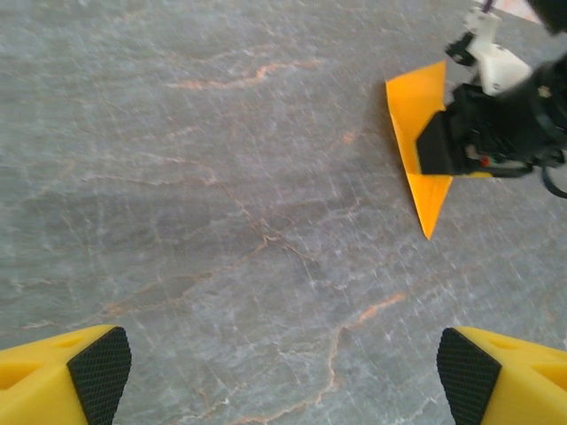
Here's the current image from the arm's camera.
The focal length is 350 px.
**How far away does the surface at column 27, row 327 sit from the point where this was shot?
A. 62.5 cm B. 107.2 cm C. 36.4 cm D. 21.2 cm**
D.

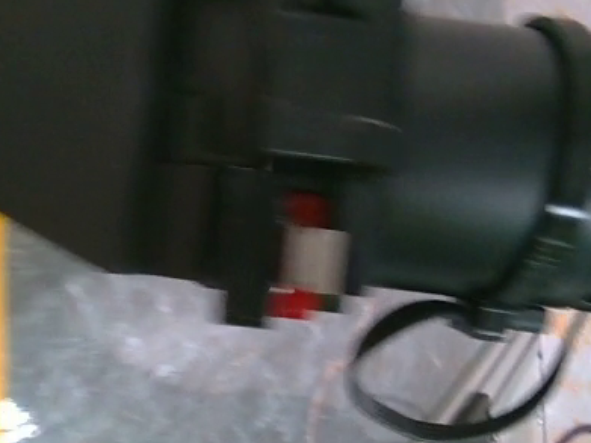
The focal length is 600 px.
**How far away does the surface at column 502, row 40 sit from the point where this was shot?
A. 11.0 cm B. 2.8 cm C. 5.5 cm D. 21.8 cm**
A.

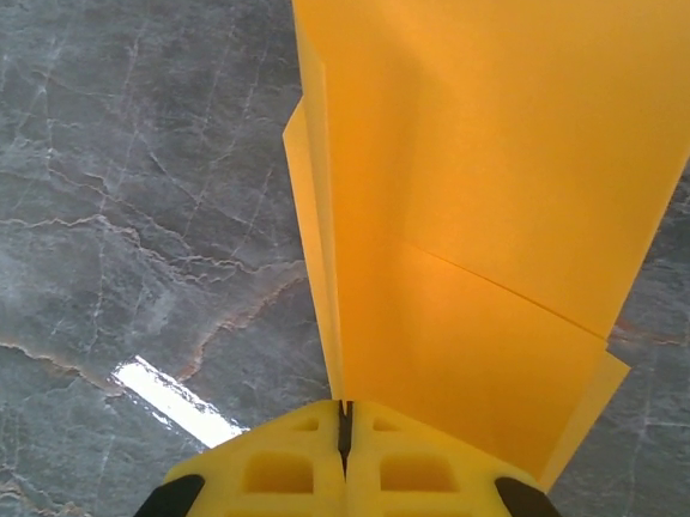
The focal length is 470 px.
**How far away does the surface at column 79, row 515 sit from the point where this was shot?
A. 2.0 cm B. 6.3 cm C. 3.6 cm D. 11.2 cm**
D.

